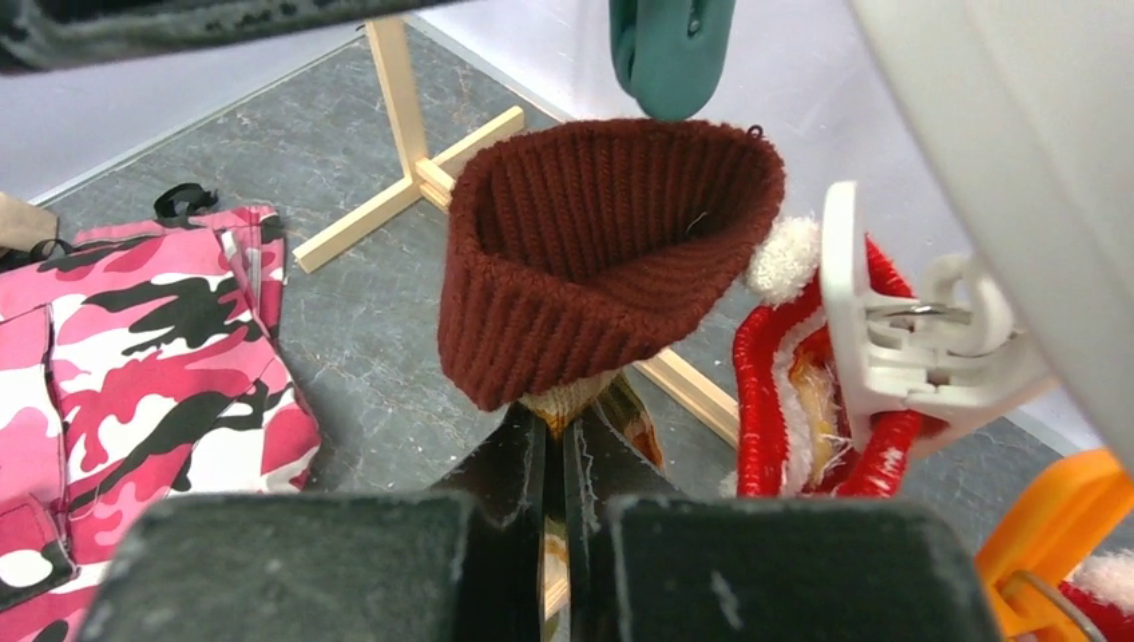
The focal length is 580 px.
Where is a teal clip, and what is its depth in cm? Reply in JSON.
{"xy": [667, 32], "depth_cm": 8.1}
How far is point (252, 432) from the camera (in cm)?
41.3
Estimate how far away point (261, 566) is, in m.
0.03
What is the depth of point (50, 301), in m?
0.43
